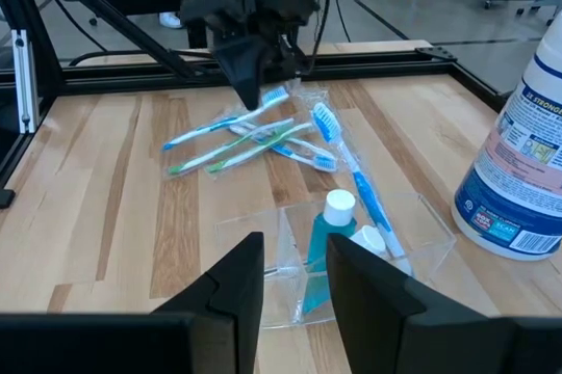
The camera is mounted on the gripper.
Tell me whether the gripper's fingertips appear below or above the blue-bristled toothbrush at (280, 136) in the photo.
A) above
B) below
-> B)
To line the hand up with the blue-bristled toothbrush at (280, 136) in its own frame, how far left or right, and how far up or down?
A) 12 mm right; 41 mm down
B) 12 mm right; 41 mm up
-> A)
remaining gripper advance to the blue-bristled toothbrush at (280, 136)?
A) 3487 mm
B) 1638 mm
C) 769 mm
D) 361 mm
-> D)
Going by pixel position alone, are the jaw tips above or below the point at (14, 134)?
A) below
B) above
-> A)
